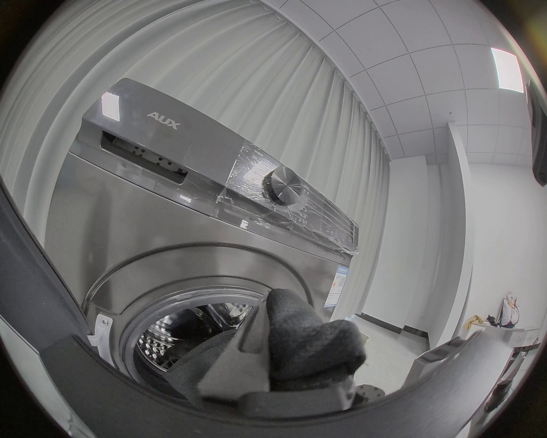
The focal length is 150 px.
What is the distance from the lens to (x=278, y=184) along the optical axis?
0.677ft

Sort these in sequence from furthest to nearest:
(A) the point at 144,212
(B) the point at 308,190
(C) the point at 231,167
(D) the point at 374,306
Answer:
(D) the point at 374,306 → (B) the point at 308,190 → (C) the point at 231,167 → (A) the point at 144,212

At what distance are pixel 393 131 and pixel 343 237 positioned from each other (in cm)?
268.9

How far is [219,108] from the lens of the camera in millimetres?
623

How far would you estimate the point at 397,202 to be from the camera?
204.8cm

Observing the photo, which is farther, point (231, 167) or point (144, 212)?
point (231, 167)

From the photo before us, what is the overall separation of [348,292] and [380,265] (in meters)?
0.933

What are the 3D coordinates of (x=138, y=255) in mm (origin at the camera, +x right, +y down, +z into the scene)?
(-156, 44, 132)

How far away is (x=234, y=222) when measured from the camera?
0.189m

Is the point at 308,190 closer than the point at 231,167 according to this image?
No

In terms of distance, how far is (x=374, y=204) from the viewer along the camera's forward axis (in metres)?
1.772

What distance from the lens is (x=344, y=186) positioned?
4.175 feet

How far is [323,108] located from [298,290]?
1459 millimetres

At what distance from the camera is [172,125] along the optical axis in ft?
0.448

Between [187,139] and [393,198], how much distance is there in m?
2.958

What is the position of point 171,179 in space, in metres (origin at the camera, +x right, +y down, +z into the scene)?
(-0.116, -0.044, 0.145)

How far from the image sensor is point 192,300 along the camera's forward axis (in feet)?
0.546
